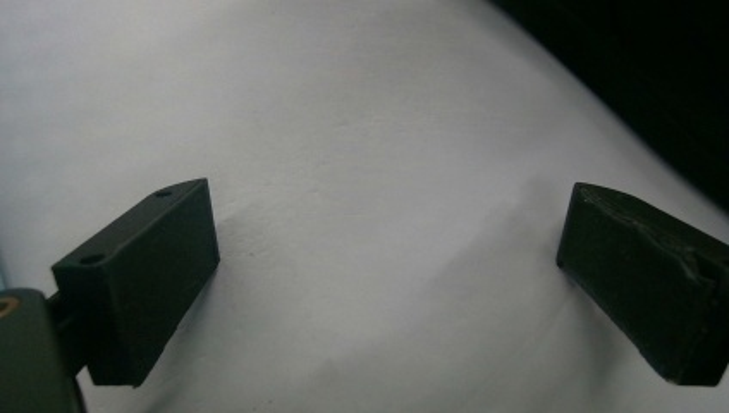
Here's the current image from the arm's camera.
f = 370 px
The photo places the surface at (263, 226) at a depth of 10.2 cm.
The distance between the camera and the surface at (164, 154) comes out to 11.1 cm.
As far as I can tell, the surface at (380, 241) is 10.1 cm from the camera.
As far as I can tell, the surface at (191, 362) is 8.7 cm from the camera.
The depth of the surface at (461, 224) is 10.4 cm.
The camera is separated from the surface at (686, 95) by 11.2 cm.
